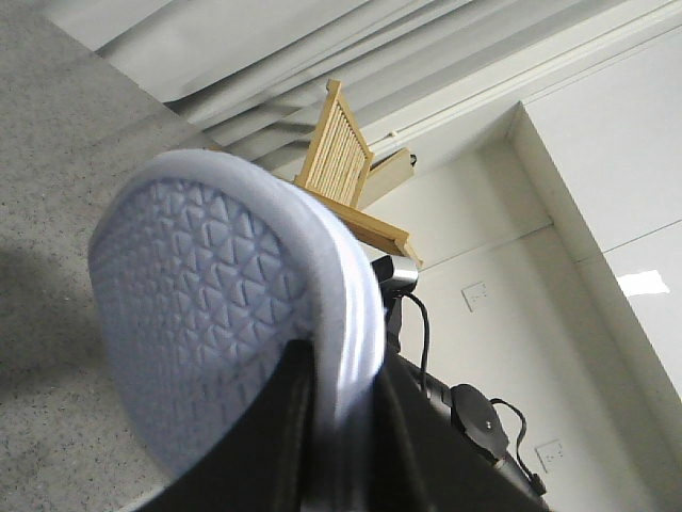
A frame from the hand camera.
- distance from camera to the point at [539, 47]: 123.6 centimetres
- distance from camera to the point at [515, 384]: 159.2 centimetres
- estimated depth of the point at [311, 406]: 9.4 centimetres
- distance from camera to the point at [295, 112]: 108.6 centimetres
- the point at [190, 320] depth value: 14.4 centimetres
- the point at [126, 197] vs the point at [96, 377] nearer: the point at [126, 197]
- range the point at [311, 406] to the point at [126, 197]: 10.2 centimetres
